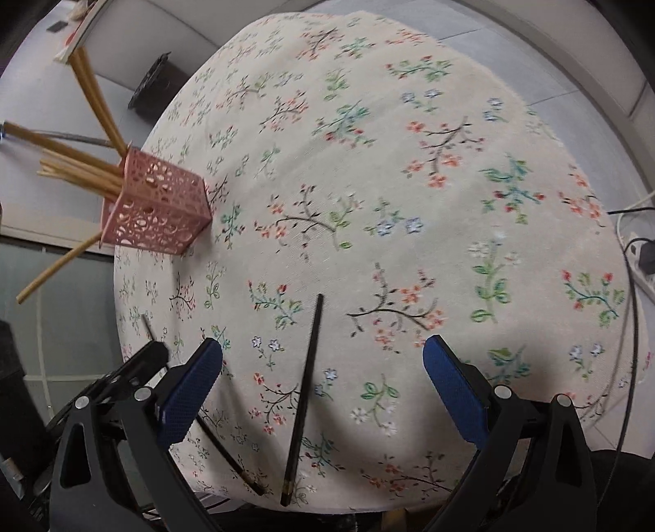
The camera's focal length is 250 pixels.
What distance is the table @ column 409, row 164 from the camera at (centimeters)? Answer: 14.4 cm.
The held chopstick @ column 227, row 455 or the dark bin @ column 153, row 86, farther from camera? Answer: The dark bin is further.
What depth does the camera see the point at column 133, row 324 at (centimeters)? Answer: The depth is 30.9 cm.
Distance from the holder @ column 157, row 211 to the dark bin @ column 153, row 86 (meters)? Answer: roughly 0.877 m
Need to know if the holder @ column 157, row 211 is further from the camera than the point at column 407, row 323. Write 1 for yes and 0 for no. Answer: 1
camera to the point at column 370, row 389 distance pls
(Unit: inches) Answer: Looks like 5.5 in.
